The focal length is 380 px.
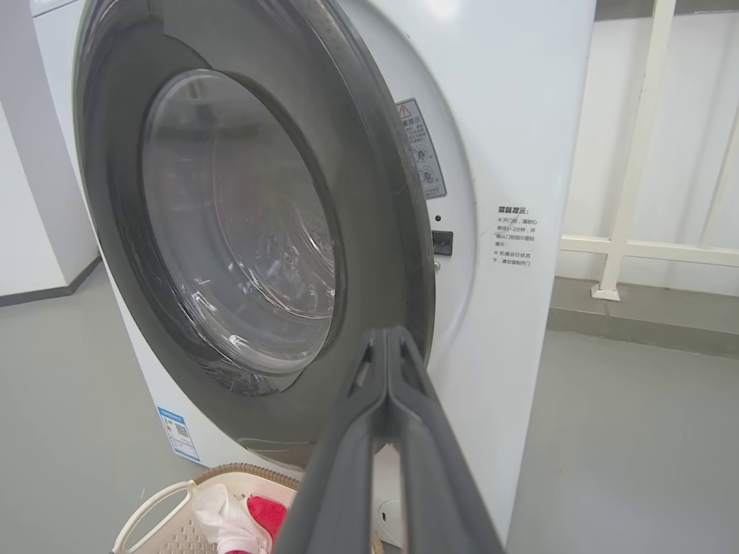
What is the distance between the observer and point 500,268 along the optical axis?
12.45 inches

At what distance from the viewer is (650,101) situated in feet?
3.136

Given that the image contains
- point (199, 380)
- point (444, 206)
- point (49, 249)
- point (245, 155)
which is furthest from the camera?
point (49, 249)

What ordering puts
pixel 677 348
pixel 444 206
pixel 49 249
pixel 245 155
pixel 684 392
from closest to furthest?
pixel 444 206, pixel 245 155, pixel 684 392, pixel 677 348, pixel 49 249

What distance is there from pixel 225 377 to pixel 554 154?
0.437 m

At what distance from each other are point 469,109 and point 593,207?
41.90 inches

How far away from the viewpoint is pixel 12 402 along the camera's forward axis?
92.5cm

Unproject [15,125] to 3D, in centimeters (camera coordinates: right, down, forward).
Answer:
(-137.7, -59.1, 147.0)

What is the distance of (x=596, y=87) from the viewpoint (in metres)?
1.063

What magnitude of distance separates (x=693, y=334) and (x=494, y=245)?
3.309 feet

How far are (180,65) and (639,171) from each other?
1112mm

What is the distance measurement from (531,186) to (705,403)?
0.859 meters

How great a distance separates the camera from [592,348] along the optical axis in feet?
3.323

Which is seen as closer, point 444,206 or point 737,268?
point 444,206

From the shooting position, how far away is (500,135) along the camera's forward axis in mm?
285

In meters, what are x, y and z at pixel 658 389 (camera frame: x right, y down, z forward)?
(0.666, 0.259, 0.836)

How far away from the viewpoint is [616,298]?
3.679 ft

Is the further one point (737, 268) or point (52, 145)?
point (52, 145)

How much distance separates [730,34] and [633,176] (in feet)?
1.321

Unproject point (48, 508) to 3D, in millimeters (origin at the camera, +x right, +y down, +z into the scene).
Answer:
(-576, 413, 628)

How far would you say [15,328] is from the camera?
4.399 ft

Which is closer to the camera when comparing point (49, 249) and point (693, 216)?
point (693, 216)

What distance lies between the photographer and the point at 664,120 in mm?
1046
